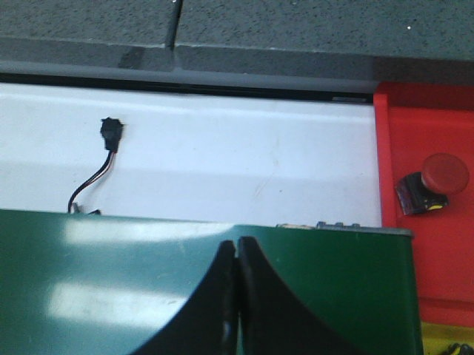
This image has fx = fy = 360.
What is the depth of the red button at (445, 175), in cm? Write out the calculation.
True size ≈ 3.5 cm
Endpoints: (445, 153), (445, 194)
Size in pixels = 194 - 153 = 41 px
Depth = focal length * true size / size in pixels = 360 * 3.5 / 41 = 30.7 cm
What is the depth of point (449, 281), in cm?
34.2
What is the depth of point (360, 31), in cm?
34.9
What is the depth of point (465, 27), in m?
0.345
